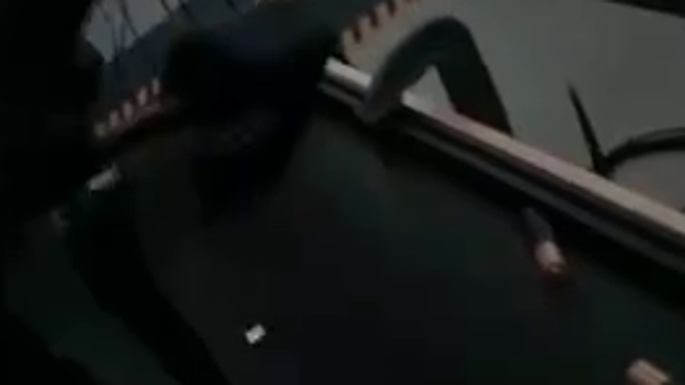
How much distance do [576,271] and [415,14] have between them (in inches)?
82.95

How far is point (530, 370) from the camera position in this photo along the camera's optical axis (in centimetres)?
43.9

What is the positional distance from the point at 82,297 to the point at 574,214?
14.63 inches

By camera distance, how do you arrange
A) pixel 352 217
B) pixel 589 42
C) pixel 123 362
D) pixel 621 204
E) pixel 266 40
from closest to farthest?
pixel 123 362, pixel 266 40, pixel 621 204, pixel 352 217, pixel 589 42

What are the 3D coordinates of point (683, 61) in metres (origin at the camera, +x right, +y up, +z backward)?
(0.680, 0.259, -1.904)

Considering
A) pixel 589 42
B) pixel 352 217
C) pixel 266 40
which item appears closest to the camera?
pixel 266 40

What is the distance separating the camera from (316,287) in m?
0.55

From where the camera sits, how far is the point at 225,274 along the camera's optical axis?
0.60m

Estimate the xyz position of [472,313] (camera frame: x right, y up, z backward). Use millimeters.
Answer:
(70, -68, -482)

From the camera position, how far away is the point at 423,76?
644 mm

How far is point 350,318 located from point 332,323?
0.039 ft

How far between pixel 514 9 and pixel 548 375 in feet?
6.53

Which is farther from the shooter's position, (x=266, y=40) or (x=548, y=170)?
(x=548, y=170)

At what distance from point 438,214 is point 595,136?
4.348 ft

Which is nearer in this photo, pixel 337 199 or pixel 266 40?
pixel 266 40

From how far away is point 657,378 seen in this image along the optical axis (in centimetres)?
39.9

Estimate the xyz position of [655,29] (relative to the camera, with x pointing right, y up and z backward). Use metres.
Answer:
(0.662, 0.345, -2.025)

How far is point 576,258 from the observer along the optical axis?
48.3 cm

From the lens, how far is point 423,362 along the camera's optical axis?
0.47 metres

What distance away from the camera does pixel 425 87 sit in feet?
2.11

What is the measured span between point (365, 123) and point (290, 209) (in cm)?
8.4

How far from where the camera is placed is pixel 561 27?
217.4 cm

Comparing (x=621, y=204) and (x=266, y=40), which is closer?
(x=266, y=40)
